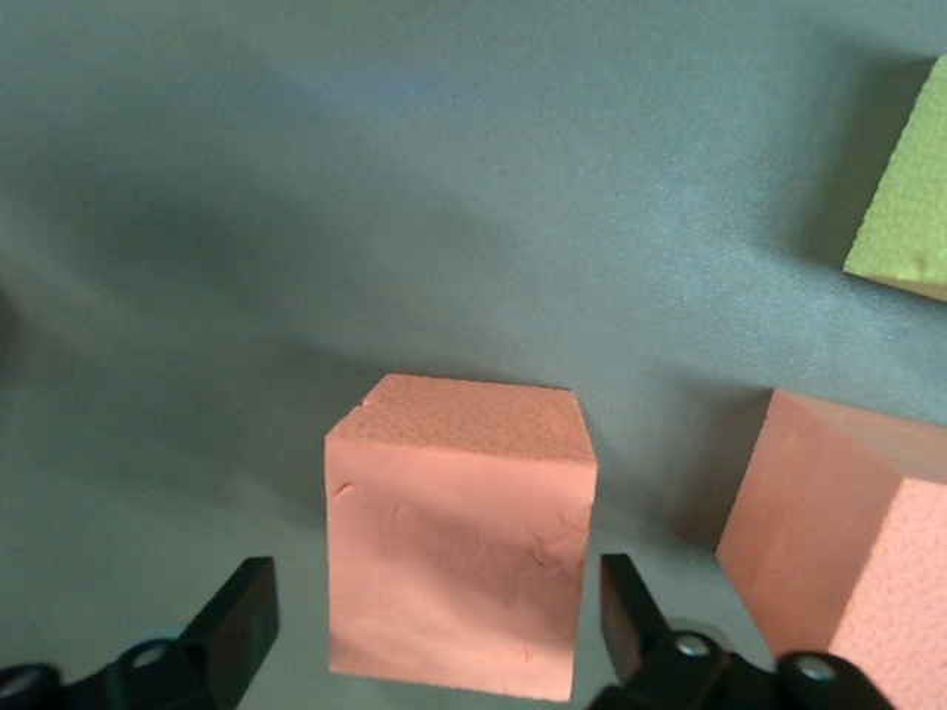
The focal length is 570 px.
Would shifting the gripper slightly rightward, as seen by the camera, bring it nearer to the yellow block at pixel (898,250)?
1) no
2) yes
2)
Measuring each object's horizontal distance from the right edge of the image, which is farther, the orange foam block at pixel (462,481) or the yellow block at pixel (898,250)?
1) the orange foam block
2) the yellow block
1)
